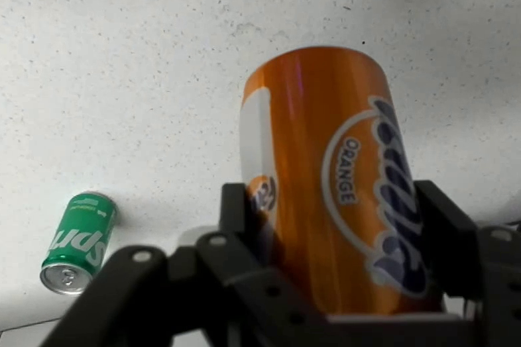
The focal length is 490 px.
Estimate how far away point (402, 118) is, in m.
0.468
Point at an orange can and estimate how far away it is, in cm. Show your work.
Position in the image: (321, 142)
Opposite edges: (256, 207), (408, 168)
Size in pixels = √((408 − 256)² + (207 − 168)²) = 157 px
Real size ≈ 4.8 cm
Depth = focal length × real size / size in pixels = 490 × 4.8 / 157 = 15.0 cm
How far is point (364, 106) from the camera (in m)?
0.151
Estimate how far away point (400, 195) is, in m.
0.138
